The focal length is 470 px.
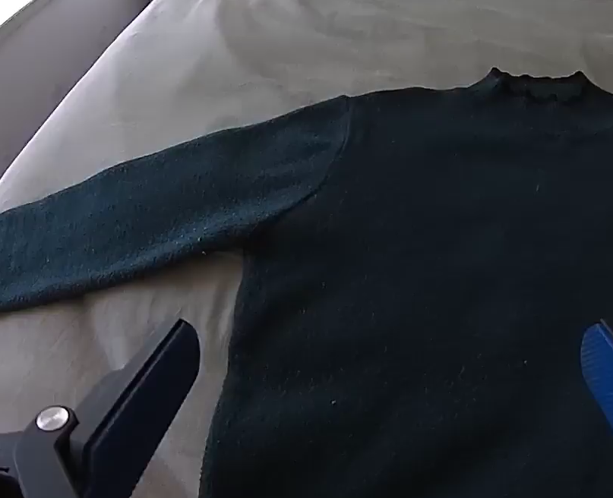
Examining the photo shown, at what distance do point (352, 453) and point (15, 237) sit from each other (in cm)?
32.3

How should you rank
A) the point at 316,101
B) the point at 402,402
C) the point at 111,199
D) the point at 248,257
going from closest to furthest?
the point at 402,402 < the point at 248,257 < the point at 111,199 < the point at 316,101

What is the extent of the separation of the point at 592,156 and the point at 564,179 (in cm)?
4.6

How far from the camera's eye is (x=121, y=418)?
0.260 feet

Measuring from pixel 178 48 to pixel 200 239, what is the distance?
0.335m

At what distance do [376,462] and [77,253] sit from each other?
25.5cm

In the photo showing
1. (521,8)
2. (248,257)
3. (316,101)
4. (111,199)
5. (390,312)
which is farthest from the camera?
(521,8)

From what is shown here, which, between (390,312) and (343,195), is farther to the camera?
(343,195)

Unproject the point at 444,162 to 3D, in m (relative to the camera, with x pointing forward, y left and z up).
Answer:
(0.315, -0.098, 0.061)

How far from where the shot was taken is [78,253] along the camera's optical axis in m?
0.324

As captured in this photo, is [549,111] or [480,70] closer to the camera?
[549,111]

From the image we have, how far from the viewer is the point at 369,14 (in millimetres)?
527

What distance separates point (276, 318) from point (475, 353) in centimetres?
11.1

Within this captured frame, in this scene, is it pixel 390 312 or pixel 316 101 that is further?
pixel 316 101

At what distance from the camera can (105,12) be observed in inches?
57.31

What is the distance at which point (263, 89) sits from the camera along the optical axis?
434 millimetres

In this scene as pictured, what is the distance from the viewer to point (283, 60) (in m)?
0.472

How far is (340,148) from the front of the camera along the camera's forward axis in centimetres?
34.2

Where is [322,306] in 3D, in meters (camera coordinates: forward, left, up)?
(0.266, -0.009, -0.033)

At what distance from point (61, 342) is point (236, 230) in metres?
0.146

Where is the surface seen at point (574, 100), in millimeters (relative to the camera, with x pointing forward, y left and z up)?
(366, -249, 135)

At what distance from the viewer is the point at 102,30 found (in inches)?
57.44

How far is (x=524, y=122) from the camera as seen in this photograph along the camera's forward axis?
1.148 ft
